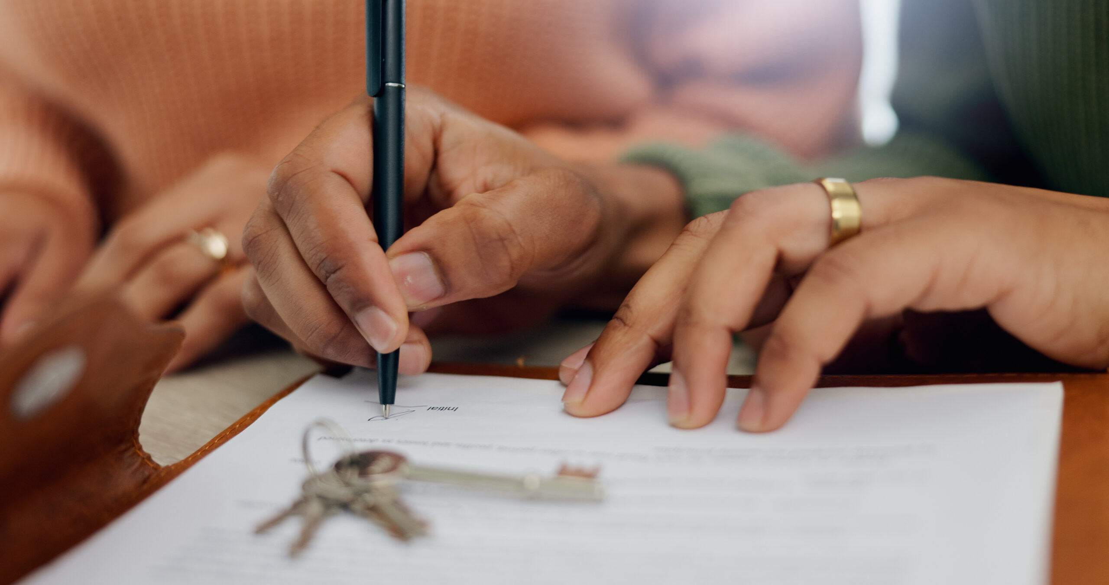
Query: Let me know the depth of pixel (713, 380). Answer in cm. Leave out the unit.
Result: 24.6
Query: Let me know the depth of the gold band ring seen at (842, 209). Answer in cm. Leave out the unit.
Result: 24.9
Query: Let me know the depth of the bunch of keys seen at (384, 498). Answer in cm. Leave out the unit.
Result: 21.0
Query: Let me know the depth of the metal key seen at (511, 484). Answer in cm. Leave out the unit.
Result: 20.7
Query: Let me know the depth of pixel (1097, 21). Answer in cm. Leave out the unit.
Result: 35.6
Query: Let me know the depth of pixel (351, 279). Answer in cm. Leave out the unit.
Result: 27.5
